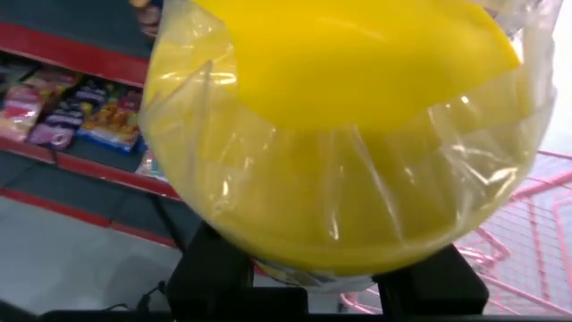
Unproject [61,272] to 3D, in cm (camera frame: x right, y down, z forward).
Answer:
(-84.6, 41.2, 111.2)

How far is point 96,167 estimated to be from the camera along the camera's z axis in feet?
2.553

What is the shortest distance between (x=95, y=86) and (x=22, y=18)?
512mm

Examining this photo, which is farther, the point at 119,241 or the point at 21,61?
the point at 119,241

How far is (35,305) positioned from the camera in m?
1.056

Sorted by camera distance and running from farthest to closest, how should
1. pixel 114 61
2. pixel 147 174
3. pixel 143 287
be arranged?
1. pixel 143 287
2. pixel 147 174
3. pixel 114 61

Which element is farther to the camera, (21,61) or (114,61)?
(21,61)

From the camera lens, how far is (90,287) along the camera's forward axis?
109.5 cm

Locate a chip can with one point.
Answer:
(348, 134)

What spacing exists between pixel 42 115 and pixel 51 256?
2.030 feet

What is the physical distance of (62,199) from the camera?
3.688 feet

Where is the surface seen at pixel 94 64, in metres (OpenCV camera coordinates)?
(-0.270, -0.138, 0.415)

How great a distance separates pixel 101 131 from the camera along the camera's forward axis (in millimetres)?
790

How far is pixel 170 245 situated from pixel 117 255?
0.247 m

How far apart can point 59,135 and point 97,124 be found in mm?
104

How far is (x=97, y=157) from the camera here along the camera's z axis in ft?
2.554

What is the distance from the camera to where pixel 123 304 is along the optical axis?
3.498 feet

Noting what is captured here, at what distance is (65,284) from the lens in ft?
3.592
